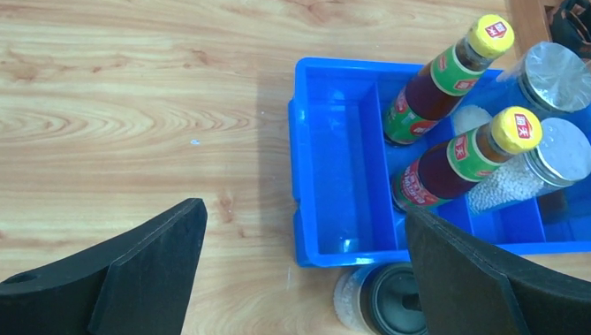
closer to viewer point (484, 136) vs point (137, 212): point (484, 136)
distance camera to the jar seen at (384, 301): 28.7 cm
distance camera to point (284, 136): 43.5 cm
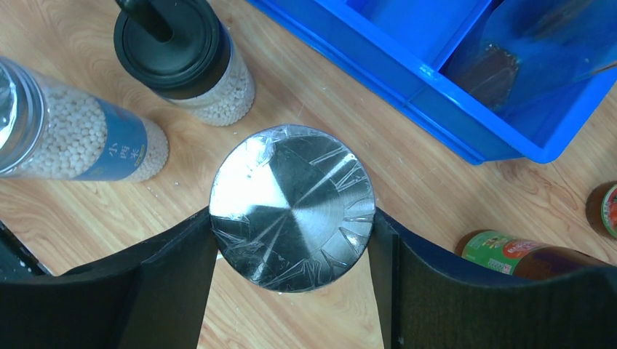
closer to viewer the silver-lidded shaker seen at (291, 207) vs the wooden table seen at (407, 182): the silver-lidded shaker
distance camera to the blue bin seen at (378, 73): 24.6 cm
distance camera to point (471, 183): 27.8 cm
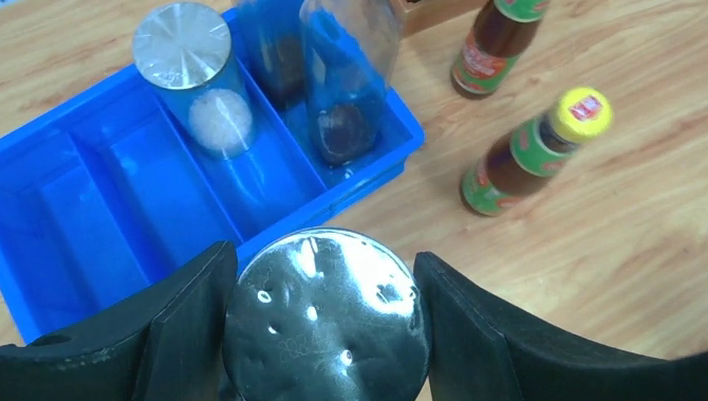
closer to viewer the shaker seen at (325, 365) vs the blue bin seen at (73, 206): the shaker
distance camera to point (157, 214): 43.5 cm
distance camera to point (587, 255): 44.9 cm
